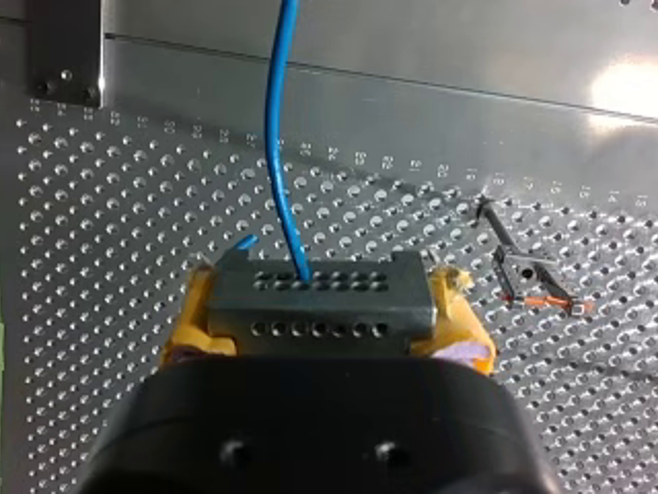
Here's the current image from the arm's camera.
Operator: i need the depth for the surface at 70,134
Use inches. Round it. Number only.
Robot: 18
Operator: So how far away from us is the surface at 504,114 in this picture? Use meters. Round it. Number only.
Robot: 0.44
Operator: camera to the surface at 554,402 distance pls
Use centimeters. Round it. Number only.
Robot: 50
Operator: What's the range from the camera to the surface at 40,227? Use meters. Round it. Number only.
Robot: 0.50
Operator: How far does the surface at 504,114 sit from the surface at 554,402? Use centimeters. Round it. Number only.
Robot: 24
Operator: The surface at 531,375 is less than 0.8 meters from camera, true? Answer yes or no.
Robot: yes
